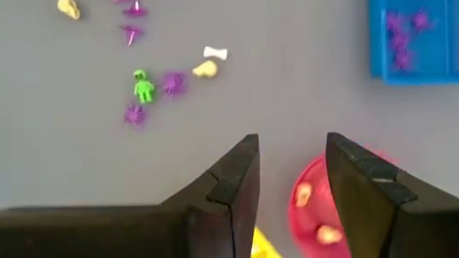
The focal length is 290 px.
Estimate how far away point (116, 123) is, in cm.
30.4
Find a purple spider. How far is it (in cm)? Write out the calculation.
Pixel: (173, 86)
Edges: (173, 72), (173, 96)
Apparent size = 96 - 72 = 24 px
Physical size ≈ 2.5 cm
Depth = focal length × physical size / apparent size = 290 × 2.5 / 24 = 30.2 cm
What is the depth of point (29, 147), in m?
0.301
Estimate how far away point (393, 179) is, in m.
0.070
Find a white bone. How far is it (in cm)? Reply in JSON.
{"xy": [210, 53], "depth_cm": 30.8}
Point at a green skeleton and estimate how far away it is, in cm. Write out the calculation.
Pixel: (144, 88)
Edges: (143, 70), (145, 102)
Apparent size = √((145 - 143)² + (102 - 70)²) = 32 px
Physical size ≈ 3.3 cm
Depth = focal length × physical size / apparent size = 290 × 3.3 / 32 = 29.9 cm
